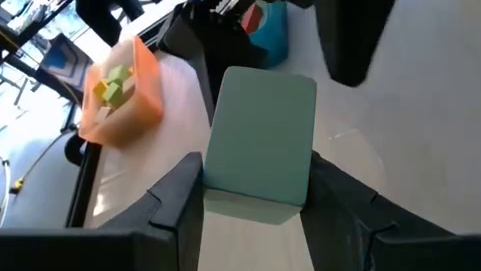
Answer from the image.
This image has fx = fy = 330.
Q1. Jaw opening for the teal block? No need to be exact.
A1. 3 cm.

Q2. depth from camera for the teal block
No need to be exact.
A2. 9 cm.

